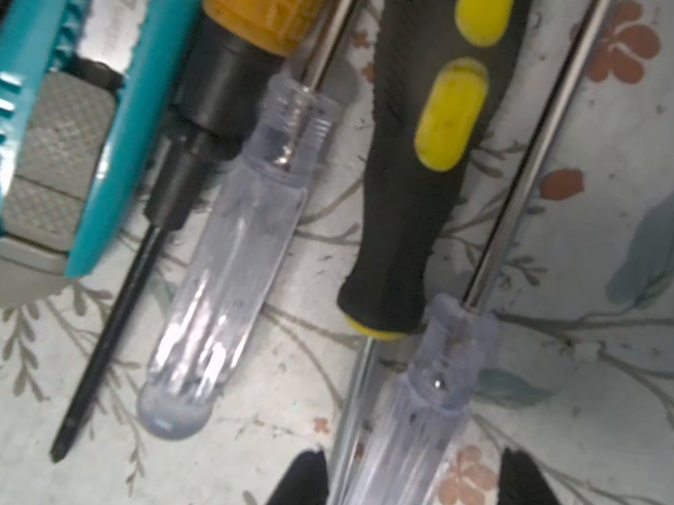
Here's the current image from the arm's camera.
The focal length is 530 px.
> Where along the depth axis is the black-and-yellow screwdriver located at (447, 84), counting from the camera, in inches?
3.4 inches
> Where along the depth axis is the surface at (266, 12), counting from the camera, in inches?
3.8 inches
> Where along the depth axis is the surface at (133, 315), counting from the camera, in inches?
5.4 inches
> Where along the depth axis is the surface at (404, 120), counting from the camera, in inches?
3.6 inches
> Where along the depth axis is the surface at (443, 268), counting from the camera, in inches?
4.6 inches
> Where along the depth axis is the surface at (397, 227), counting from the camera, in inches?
4.0 inches
